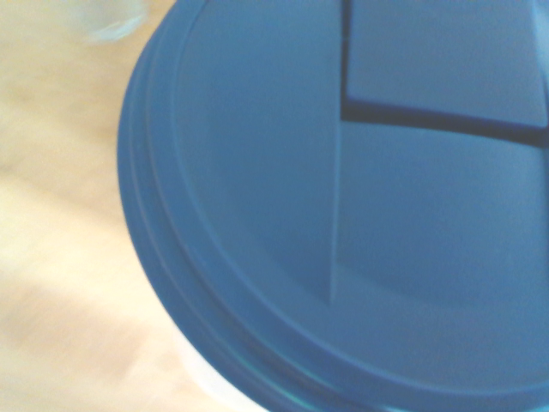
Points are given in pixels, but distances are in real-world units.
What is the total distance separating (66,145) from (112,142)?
0.03 meters

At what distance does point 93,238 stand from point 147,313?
6.9 centimetres

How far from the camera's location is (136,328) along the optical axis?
0.38m

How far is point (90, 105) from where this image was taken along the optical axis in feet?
1.31

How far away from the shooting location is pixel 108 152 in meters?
0.40

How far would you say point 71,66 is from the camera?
40.2cm

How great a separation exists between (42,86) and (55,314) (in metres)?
0.17

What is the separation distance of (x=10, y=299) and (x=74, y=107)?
147 millimetres

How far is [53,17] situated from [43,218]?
15.5 cm

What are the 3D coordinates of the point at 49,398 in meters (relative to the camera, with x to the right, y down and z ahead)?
(-0.157, 0.137, 0.364)

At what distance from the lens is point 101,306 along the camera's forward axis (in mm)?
380

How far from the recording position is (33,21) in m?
0.40

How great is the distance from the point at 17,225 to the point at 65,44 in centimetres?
14.2

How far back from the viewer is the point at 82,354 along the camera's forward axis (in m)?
0.37

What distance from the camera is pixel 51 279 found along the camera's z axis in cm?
37.8

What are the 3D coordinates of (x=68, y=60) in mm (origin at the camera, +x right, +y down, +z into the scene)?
(-159, -108, 402)

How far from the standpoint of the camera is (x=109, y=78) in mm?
405

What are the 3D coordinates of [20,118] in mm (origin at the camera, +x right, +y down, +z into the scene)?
(-190, -62, 392)
